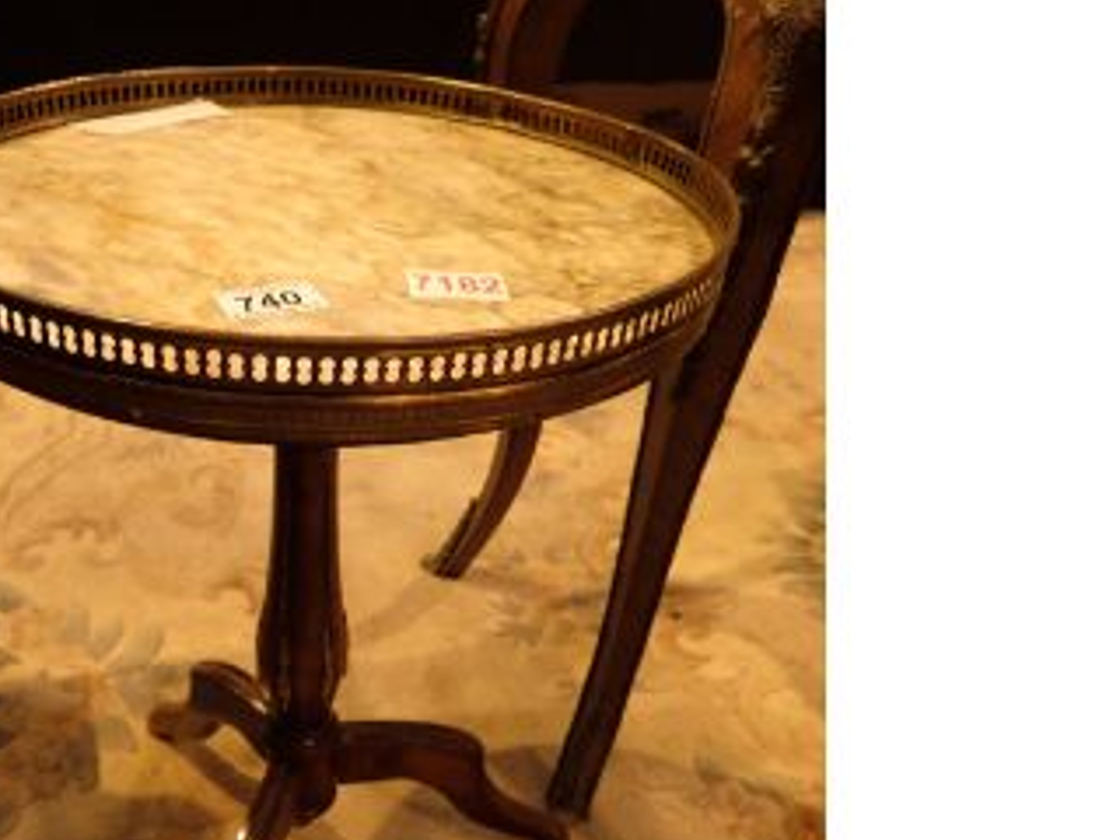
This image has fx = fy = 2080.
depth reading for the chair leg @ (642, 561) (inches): 44.2
